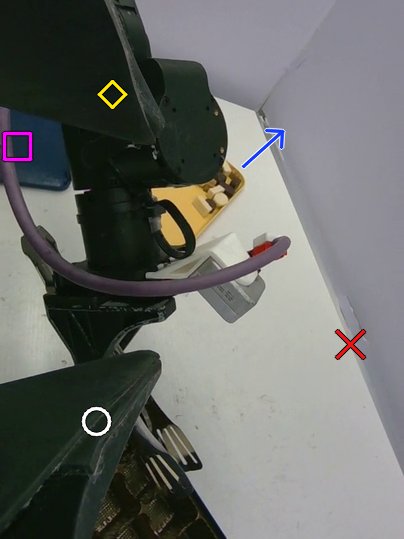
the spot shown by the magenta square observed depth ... 56 cm
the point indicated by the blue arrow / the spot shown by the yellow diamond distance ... 98 cm
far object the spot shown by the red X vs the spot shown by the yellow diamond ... the spot shown by the red X
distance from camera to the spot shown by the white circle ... 9 cm
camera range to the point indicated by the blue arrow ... 99 cm
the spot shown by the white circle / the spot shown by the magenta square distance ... 58 cm
